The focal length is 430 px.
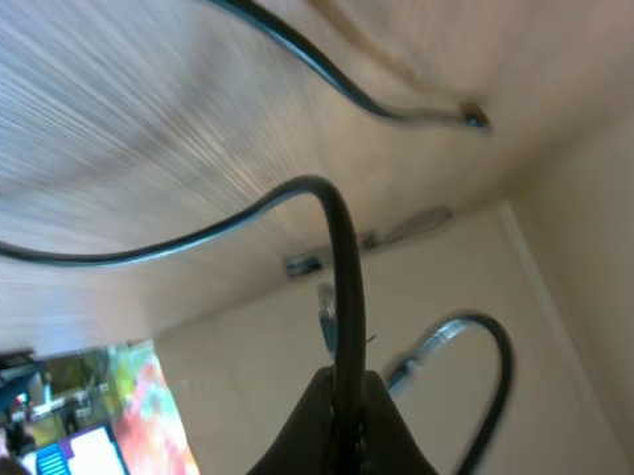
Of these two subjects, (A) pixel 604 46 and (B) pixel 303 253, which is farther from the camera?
(B) pixel 303 253

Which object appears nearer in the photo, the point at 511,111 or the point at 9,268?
the point at 9,268

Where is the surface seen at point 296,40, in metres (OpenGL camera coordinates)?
(-0.007, 0.066, -0.143)

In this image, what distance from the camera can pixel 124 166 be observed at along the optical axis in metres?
0.188

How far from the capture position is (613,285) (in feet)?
1.955

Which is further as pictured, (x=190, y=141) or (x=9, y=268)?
(x=9, y=268)

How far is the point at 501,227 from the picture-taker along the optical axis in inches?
32.69

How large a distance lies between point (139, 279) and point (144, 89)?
0.889 ft

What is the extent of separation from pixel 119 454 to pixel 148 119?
257.8 centimetres

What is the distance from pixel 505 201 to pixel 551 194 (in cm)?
16.1

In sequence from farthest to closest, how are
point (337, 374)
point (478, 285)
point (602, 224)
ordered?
point (478, 285) > point (602, 224) > point (337, 374)

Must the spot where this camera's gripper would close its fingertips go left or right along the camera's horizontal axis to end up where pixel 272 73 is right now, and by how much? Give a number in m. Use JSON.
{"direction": "left", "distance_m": 0.023}

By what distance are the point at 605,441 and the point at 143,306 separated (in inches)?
32.83

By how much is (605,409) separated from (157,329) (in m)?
0.842

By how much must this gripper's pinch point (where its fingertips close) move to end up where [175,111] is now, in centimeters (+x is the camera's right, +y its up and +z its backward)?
(-5.9, 8.0, -6.7)

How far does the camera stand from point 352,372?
80mm

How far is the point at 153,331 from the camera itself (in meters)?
0.801

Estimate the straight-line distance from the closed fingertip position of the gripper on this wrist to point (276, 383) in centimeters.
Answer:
79.2

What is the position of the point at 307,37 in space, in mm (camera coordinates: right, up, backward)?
(-3, 68, -147)

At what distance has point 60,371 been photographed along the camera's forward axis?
2.174m

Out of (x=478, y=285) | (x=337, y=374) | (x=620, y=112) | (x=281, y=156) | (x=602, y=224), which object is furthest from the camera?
(x=478, y=285)

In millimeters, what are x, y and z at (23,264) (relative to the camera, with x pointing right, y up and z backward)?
(-164, -15, -252)

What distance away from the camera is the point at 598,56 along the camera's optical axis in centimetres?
25.6

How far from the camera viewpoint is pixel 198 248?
1.179 feet

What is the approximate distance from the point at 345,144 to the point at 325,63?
9.5cm

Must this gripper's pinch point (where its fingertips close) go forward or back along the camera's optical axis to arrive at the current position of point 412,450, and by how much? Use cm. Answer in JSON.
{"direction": "back", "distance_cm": 3.6}

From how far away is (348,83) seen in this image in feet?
0.596
